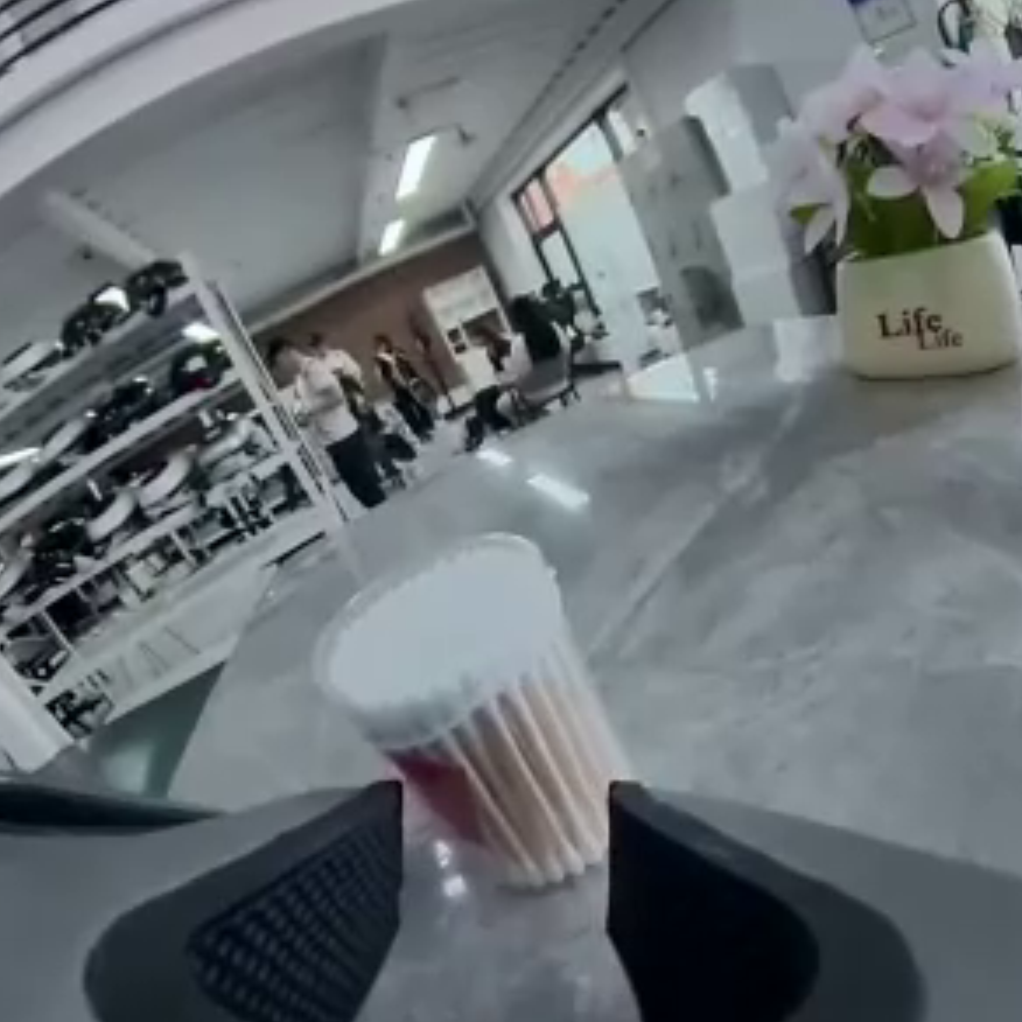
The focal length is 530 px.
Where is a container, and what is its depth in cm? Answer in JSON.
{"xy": [474, 712], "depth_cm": 9.5}
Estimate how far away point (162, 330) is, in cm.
206.0
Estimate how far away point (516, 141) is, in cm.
449.7
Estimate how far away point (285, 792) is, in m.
0.19
